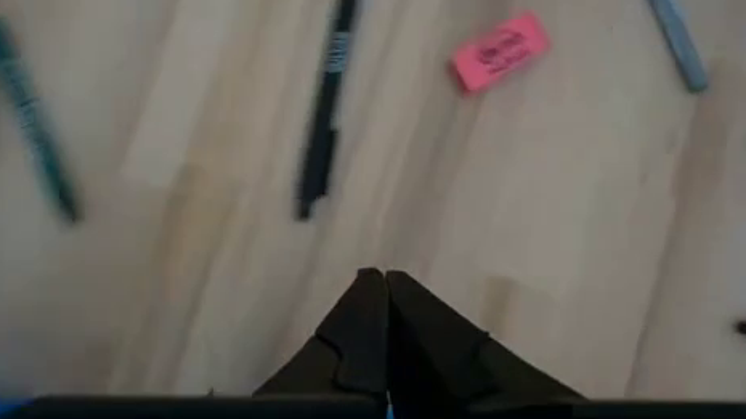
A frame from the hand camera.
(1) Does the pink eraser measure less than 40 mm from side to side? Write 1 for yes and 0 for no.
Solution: 1
